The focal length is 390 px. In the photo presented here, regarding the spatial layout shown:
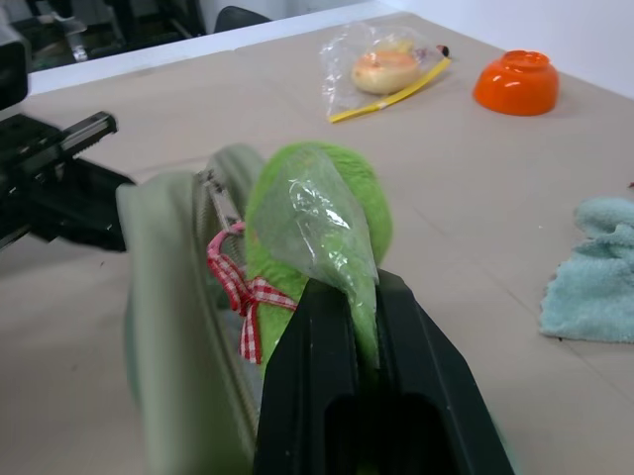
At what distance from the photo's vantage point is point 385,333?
0.065 meters

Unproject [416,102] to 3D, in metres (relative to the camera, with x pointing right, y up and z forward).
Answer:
(0.144, 0.186, 0.541)

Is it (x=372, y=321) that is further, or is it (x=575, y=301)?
(x=575, y=301)

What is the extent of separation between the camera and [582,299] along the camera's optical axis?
29.0 cm

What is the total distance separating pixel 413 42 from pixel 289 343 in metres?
0.655

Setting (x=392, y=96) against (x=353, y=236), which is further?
(x=392, y=96)

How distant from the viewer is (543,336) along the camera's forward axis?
0.281m

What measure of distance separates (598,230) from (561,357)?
0.428 feet

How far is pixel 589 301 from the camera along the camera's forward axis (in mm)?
289

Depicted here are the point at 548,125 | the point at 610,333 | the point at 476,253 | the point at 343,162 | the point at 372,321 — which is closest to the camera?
the point at 372,321

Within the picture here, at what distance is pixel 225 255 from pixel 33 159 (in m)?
0.138

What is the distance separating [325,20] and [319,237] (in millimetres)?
883

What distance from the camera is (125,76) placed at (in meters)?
0.662

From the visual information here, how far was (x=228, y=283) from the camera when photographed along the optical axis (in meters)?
0.110

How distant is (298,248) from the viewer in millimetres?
85

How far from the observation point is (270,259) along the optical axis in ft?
0.321

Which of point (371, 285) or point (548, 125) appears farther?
point (548, 125)

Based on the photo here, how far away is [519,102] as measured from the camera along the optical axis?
1.650 feet

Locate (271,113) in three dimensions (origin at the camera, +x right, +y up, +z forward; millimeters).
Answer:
(-55, 169, 534)

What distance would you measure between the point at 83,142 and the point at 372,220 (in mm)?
197

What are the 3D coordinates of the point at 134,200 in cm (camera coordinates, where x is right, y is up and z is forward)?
(-6.9, 1.4, 15.1)

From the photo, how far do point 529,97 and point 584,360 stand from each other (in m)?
0.364

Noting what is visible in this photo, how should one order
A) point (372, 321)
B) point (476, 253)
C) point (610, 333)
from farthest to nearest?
point (476, 253) > point (610, 333) > point (372, 321)
